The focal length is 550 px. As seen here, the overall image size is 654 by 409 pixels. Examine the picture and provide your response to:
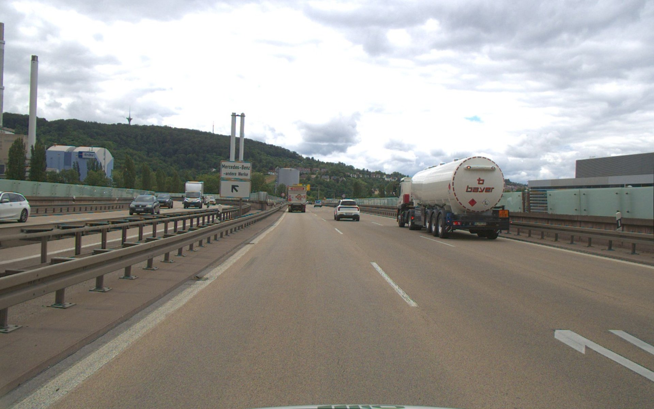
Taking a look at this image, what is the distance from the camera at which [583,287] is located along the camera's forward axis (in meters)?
10.4

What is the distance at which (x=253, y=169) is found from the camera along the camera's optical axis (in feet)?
94.7

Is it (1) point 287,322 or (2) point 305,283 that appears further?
(2) point 305,283

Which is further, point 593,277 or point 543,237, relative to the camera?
point 543,237

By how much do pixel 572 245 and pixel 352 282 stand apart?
1207 cm

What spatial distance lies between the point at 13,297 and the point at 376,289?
236 inches

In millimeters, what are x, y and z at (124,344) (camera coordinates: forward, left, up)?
(5876, 2226, -1458)

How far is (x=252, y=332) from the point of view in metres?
6.50

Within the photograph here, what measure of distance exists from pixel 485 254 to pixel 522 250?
7.59 ft

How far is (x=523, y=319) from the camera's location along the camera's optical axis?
7.45 m

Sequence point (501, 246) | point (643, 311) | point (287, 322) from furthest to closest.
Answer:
point (501, 246), point (643, 311), point (287, 322)

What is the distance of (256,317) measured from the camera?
7365mm

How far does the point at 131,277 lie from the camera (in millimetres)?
9715

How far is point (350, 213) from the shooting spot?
142 ft

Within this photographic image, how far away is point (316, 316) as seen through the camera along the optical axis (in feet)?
24.4

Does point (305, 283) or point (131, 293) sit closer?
point (131, 293)

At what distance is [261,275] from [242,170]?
58.8ft

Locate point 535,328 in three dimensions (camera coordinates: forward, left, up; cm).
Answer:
(691, -256, -152)

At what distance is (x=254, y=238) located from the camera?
72.2 ft

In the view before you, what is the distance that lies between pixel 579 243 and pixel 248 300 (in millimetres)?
15955

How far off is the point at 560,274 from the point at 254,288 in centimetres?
696

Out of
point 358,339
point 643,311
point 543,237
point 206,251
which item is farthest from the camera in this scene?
point 543,237

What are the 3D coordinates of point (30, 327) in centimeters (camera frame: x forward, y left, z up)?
(605, 333, -132)
